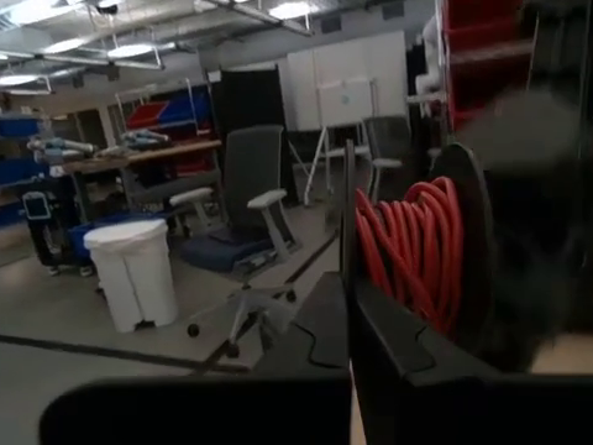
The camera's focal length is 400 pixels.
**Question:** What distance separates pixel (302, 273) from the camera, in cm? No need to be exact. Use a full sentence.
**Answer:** The camera sees pixel (302, 273) at a depth of 293 cm.

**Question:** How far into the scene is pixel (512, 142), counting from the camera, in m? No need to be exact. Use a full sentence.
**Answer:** The range from the camera to pixel (512, 142) is 0.19 m.

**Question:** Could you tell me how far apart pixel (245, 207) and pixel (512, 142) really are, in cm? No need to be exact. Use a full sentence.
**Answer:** Measured point to point, pixel (245, 207) and pixel (512, 142) are 205 cm apart.

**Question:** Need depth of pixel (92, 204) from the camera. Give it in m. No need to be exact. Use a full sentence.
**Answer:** Pixel (92, 204) lies at roughly 3.47 m from the camera.

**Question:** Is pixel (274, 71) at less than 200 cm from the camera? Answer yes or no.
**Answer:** no

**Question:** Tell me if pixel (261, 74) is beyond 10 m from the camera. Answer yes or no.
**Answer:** no

